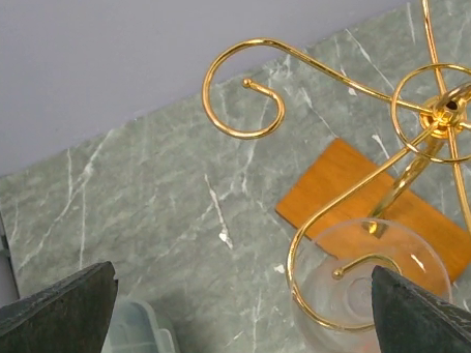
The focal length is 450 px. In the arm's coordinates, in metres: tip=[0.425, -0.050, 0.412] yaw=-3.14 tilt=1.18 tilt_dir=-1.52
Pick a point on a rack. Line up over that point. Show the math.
Rack: pixel (442, 106)
Where the gripper would land: (293, 333)
Gap right in the picture ≈ 0.091 m
Gap up in the picture ≈ 0.097 m
Picture right, in the arm's axes = (cos(yaw), sin(yaw)) = (cos(-3.14), sin(-3.14)) = (-1.000, -0.002)
Picture up, in the arm's axes = (-sin(yaw), cos(yaw)) = (0.002, -1.000)
Move = gap right × picture right + gap up × picture up = 0.091 × (-1.000, -0.002) + 0.097 × (0.002, -1.000) = (-0.091, -0.097) m
Goal = tip + move = (0.425, -0.050) + (-0.091, -0.097) = (0.334, -0.147) m
Length of the move = √((-0.091)² + (-0.097)²) = 0.133 m
Lined up to begin with (within 0.02 m)? 0.133 ≥ 0.02, so no
